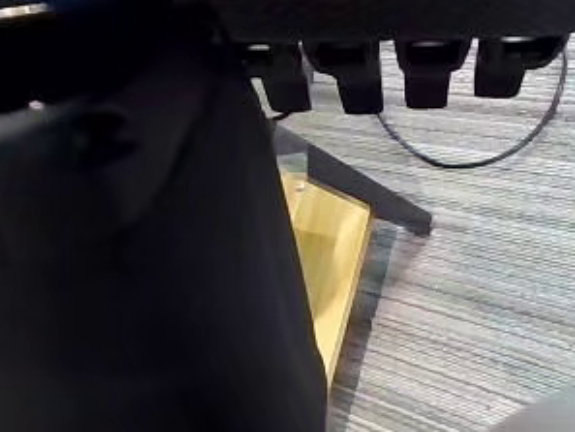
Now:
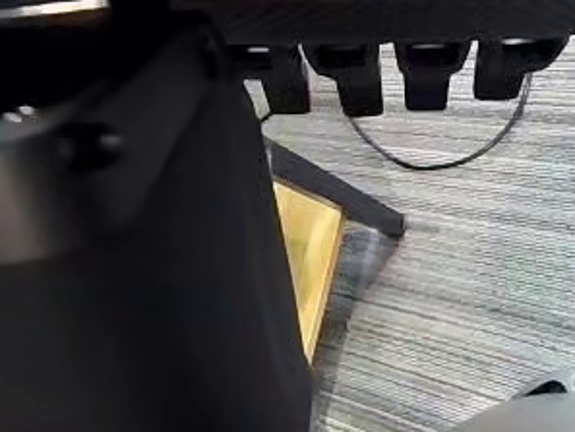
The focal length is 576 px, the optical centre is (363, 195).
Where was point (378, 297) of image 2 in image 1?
[404, 295]
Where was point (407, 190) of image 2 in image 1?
[435, 188]
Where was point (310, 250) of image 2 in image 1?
[338, 247]
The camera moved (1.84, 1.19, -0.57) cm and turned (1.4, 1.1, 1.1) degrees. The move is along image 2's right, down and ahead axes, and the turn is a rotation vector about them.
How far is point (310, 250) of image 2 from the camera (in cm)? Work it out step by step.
Same point in image 1: (338, 247)
Lens distortion: small
Corrected for the turn = (338, 247) rotated by (-1.4, -1.1, -1.1) degrees = (328, 262)
Shift in x = 328 - 310 = 18 px
Pixels from centre = 328 - 363 = -35 px
Depth = (focal length * move right - pixels from centre * move ahead) / shift = (576 * 1.84 - (-35) * (-0.57)) / 18 = (1059.84 - 19.95) / 18 = 1039.89 / 18 = 57.8 cm
